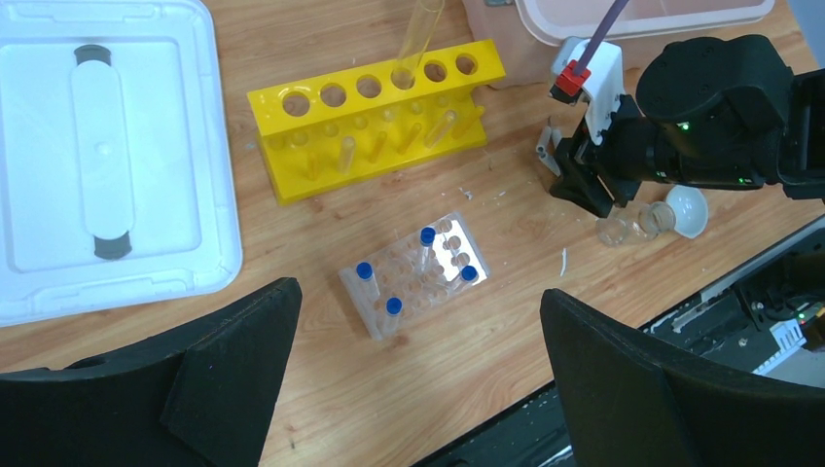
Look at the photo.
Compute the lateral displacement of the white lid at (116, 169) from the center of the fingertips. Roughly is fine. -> 28 centimeters left
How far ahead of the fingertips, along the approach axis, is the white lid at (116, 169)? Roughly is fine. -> 21 centimeters
